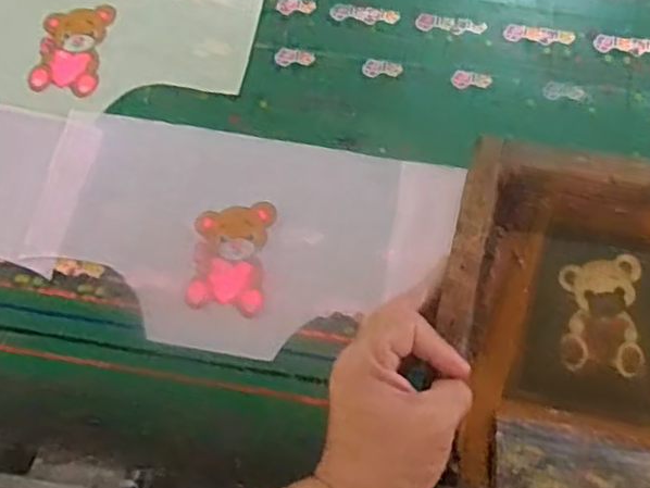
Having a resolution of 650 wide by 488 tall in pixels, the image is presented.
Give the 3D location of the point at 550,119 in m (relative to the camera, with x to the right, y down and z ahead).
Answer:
(0.187, -0.104, 0.550)

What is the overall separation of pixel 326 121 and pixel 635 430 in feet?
1.103

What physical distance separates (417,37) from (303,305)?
24.9cm

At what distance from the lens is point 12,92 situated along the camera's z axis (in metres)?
0.631

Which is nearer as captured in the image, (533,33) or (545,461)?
(545,461)

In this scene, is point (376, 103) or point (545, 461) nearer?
point (545, 461)

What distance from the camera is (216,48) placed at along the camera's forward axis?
2.005 feet

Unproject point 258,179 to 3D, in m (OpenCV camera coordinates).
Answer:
(-0.051, -0.054, 0.575)

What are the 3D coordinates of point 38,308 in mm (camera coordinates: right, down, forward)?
(-215, 45, 581)

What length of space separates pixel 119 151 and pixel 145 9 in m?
0.139

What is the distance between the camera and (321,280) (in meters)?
0.545

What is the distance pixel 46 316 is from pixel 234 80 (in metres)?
0.236

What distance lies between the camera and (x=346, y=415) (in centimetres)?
44.4

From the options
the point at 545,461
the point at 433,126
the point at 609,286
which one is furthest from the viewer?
the point at 433,126

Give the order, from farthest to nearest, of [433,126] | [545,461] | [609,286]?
1. [433,126]
2. [609,286]
3. [545,461]

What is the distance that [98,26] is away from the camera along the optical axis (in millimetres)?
638

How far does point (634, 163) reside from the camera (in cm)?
48.9

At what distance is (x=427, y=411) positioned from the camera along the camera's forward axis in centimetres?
43.0

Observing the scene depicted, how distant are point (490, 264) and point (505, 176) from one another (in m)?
0.069

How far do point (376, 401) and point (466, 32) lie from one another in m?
0.325

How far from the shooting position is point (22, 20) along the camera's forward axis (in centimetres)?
64.1

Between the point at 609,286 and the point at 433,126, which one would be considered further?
the point at 433,126

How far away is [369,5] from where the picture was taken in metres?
0.598
